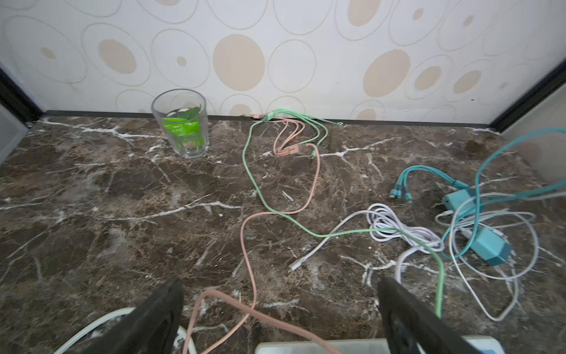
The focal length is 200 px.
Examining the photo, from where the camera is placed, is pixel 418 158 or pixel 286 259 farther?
pixel 418 158

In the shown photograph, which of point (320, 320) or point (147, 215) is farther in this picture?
point (147, 215)

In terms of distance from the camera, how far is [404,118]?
1.845 ft

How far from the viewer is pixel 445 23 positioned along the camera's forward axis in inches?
15.36

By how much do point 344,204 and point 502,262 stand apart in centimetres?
25.7

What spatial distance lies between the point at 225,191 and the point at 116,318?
7.95 inches

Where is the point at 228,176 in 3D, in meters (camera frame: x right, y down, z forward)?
(-0.096, 0.000, 0.367)

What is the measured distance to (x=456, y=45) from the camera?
424mm

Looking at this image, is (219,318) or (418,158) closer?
(219,318)

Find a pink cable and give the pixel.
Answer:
(243, 243)

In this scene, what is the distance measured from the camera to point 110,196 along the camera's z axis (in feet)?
1.04

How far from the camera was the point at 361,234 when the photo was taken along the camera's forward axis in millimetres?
335

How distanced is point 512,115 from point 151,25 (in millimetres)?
916

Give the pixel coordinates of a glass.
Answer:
(180,125)

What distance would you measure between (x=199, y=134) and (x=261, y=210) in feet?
0.54

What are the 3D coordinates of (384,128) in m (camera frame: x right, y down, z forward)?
(0.263, -0.115, 0.503)

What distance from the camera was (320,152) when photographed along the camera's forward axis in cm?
42.9

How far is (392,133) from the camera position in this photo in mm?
494

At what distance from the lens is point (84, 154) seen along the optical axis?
356mm
